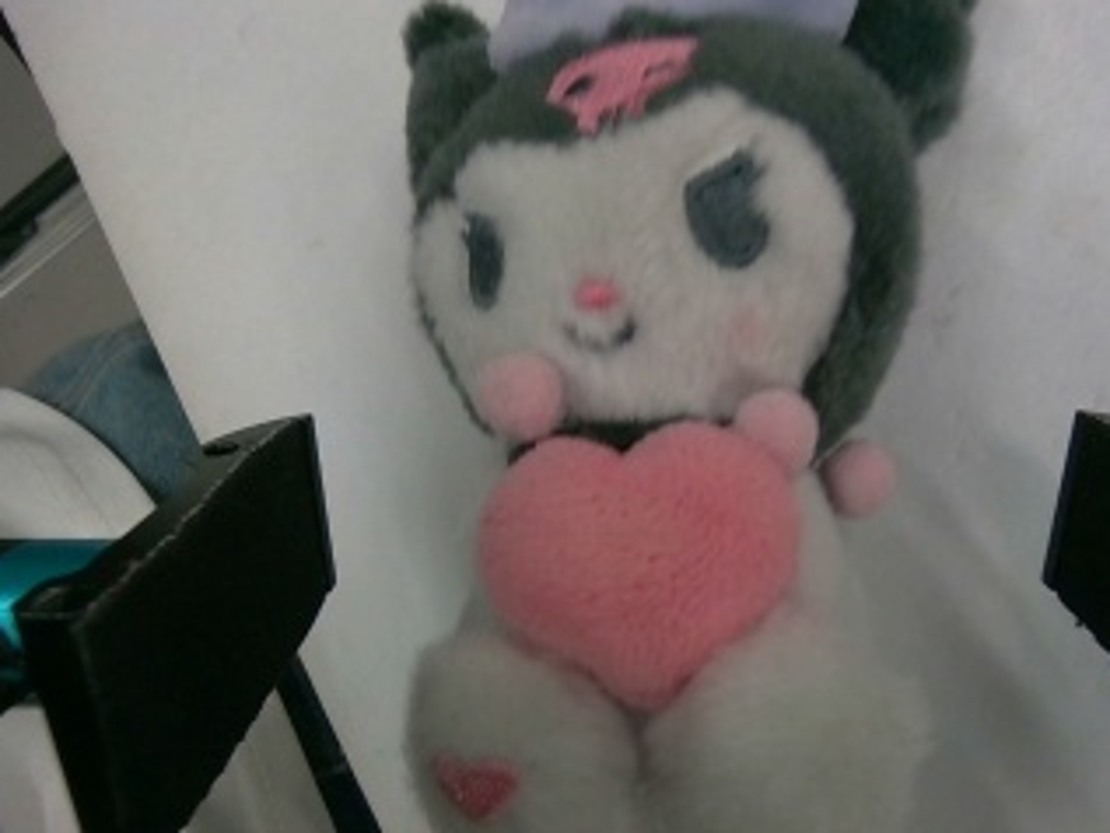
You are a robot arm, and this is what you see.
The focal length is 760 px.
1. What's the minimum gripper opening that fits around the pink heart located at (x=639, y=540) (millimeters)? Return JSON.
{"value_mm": 28}
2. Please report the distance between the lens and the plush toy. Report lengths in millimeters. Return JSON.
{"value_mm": 79}
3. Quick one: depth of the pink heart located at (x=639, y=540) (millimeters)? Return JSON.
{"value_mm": 70}
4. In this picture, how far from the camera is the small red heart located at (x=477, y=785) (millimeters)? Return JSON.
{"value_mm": 72}
